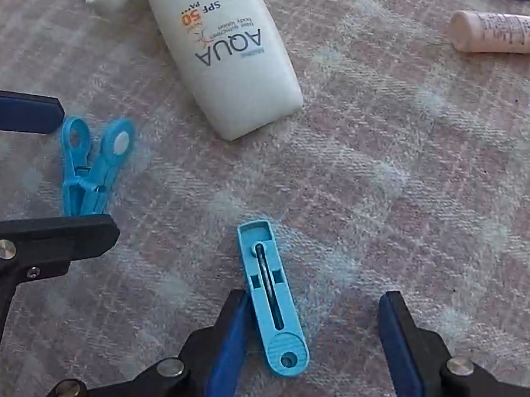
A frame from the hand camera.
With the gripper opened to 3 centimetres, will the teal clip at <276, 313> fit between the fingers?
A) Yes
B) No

A)

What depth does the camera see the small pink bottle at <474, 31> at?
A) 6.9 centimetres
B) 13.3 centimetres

B)

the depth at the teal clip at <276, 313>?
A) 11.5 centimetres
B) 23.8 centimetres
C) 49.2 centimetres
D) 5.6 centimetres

A)

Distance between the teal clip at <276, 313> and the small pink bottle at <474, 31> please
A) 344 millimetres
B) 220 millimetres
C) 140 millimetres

C)

